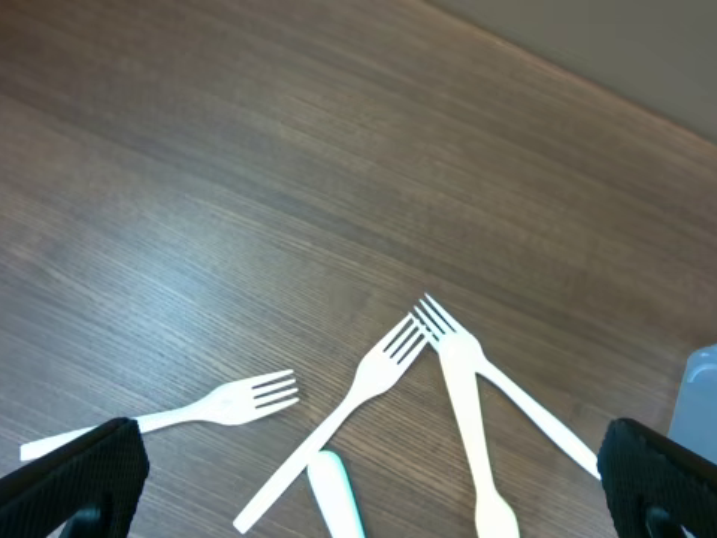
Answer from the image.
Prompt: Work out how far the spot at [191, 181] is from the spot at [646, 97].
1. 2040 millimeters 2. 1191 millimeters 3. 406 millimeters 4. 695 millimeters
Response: 3. 406 millimeters

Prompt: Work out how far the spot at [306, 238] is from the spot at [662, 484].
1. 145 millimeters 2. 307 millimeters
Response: 2. 307 millimeters

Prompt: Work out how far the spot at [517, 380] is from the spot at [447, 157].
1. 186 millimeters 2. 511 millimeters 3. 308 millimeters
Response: 1. 186 millimeters

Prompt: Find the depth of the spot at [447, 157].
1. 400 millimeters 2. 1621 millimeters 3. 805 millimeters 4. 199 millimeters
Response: 1. 400 millimeters

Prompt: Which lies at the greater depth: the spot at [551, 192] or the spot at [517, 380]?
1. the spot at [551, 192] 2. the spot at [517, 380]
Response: 1. the spot at [551, 192]

